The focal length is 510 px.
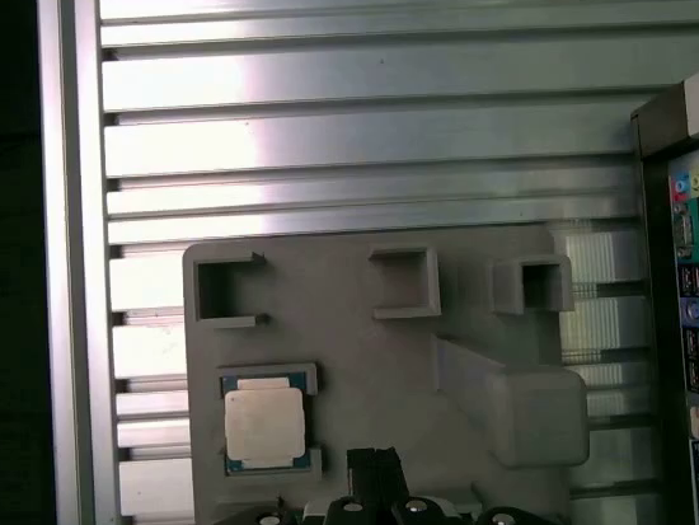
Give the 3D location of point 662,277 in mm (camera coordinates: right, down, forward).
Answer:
(179, 9, 288)

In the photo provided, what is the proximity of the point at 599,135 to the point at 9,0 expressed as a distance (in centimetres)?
134.0

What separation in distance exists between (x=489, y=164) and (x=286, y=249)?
0.436 ft

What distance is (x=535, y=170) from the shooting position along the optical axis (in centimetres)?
30.8

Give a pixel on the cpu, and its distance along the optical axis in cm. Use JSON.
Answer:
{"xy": [266, 425], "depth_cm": 27.3}

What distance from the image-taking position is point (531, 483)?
0.956 feet

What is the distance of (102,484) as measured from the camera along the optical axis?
0.290 meters

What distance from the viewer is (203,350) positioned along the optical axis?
28.9cm

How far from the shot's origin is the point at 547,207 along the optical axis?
30.7 cm

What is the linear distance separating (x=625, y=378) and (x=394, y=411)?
14.2 centimetres

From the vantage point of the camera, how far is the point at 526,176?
0.308 m

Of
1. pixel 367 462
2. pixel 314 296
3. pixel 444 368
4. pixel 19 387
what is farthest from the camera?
pixel 19 387

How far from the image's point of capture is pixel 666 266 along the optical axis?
0.945ft

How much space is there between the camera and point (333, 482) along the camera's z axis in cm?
28.7

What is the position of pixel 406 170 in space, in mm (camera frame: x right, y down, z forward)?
(34, -55, 306)

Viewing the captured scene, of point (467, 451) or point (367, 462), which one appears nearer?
point (367, 462)

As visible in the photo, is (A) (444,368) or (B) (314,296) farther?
(B) (314,296)

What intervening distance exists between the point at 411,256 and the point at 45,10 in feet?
0.870
